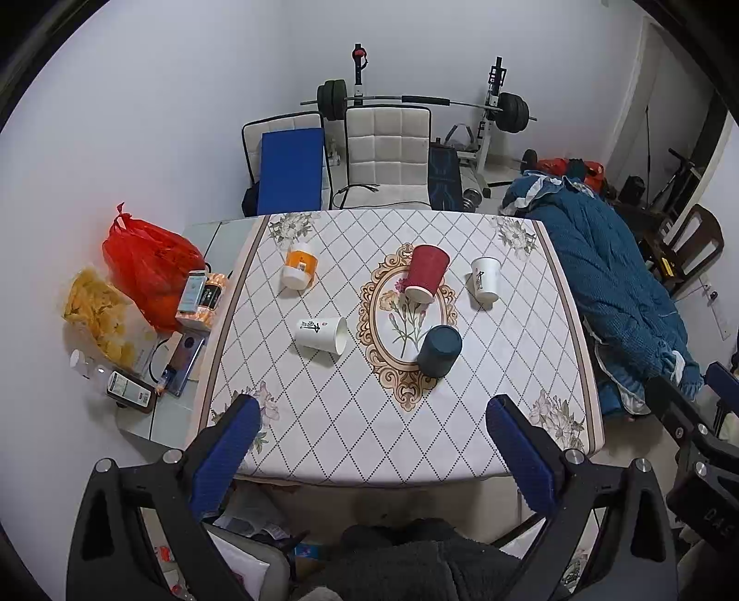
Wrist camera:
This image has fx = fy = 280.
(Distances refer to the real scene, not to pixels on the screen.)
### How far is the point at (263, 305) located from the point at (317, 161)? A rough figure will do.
Around 80 cm, point to point.

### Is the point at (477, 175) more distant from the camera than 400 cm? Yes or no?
No.

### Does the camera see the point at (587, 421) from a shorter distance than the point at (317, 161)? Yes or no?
Yes.

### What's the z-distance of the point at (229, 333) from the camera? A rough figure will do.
Approximately 58 cm.

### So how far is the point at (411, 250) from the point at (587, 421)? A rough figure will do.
Roughly 58 cm in a straight line.

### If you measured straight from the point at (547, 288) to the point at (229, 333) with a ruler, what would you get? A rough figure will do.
My estimate is 77 cm.

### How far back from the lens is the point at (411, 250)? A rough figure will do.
Its depth is about 69 cm.

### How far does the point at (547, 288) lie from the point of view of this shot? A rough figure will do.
Looks like 62 cm.

